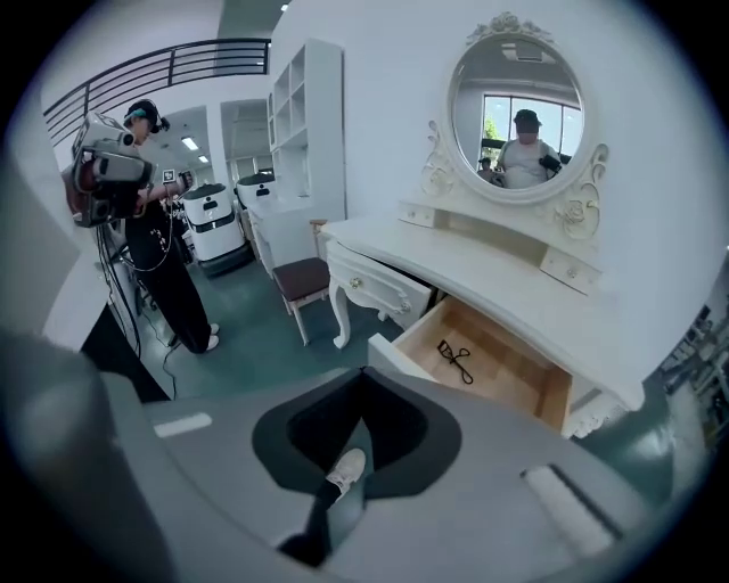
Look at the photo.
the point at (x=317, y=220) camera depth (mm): 1078
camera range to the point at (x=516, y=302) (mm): 263
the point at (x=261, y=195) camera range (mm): 1791
